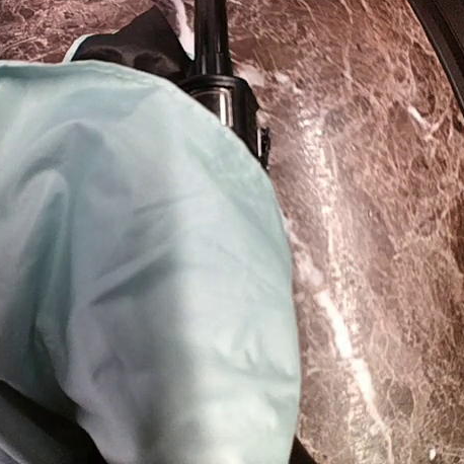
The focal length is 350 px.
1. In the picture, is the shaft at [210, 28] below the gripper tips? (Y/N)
N
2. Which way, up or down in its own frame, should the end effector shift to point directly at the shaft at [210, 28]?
up
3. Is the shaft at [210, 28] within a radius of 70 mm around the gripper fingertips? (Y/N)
N
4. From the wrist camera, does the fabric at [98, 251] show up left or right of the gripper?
left
